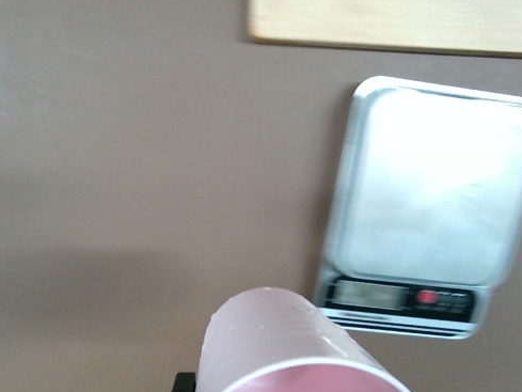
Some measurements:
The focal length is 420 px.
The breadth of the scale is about fifteen centimetres.
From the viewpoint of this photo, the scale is thirty centimetres away.
